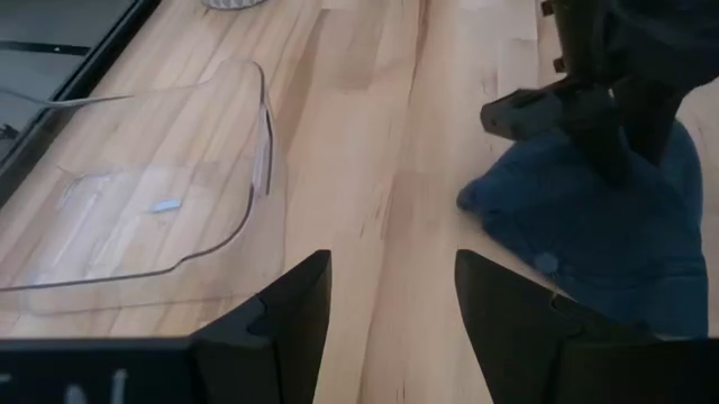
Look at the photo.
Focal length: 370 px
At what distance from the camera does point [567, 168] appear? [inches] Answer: 10.9 inches.
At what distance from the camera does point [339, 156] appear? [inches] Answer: 14.3 inches.
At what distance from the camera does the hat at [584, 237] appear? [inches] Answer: 10.8 inches.
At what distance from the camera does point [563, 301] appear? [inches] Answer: 2.8 inches.
